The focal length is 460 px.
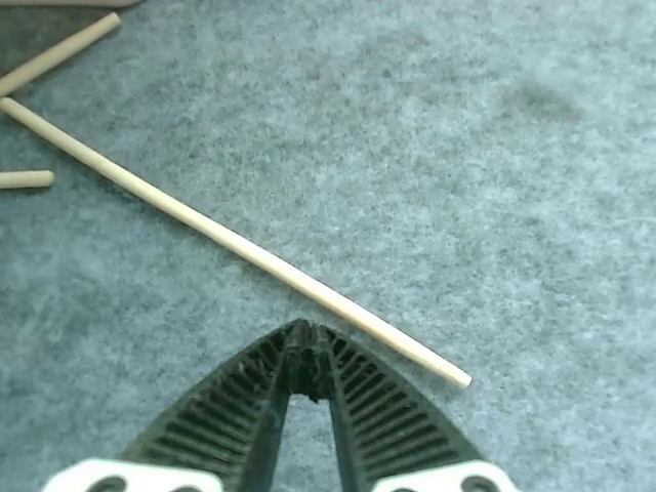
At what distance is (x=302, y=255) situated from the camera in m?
0.156

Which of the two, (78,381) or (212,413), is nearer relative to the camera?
(212,413)

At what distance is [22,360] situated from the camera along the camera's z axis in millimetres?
150

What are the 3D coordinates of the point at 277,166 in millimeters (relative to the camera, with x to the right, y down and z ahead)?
(-22, -28, 165)

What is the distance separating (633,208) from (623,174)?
0.012m

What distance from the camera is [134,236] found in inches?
6.30

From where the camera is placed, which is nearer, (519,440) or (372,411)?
(372,411)

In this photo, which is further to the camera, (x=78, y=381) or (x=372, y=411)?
(x=78, y=381)

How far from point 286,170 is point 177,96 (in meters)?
0.052

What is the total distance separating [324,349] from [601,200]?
0.109 metres

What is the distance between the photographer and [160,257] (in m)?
0.158

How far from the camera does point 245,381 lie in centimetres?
9.9

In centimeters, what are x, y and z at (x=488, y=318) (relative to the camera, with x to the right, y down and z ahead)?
(4.8, 2.3, 14.8)

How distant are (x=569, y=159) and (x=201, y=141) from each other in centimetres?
13.0

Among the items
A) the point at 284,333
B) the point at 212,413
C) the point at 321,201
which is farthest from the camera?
the point at 321,201

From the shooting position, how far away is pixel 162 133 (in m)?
0.170

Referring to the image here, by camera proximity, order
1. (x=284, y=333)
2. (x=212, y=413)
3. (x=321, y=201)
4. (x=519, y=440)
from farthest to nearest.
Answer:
(x=321, y=201), (x=519, y=440), (x=284, y=333), (x=212, y=413)

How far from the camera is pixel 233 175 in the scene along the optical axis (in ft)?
0.539

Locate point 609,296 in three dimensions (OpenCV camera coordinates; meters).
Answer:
(0.086, 0.016, 0.148)

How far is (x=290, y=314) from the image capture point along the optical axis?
15.1cm

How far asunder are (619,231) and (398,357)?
8.4cm

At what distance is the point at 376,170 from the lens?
16.3 centimetres

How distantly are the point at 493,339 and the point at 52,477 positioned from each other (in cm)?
14.3
